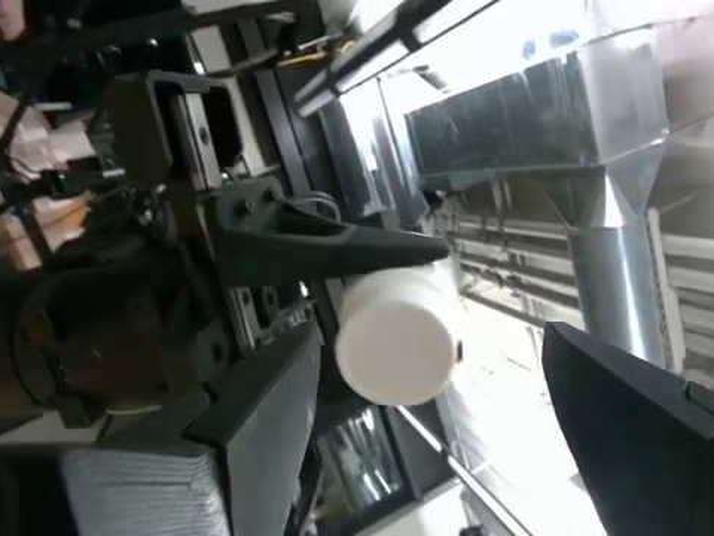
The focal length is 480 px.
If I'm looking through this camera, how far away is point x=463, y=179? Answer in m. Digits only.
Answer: 2.62
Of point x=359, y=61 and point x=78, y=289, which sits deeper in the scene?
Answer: point x=359, y=61
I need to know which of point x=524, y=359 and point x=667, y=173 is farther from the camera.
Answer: point x=524, y=359
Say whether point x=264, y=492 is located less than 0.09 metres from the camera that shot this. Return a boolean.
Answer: true
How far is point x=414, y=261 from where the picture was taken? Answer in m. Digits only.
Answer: 0.15
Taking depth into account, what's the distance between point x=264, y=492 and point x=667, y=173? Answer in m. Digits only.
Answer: 2.28
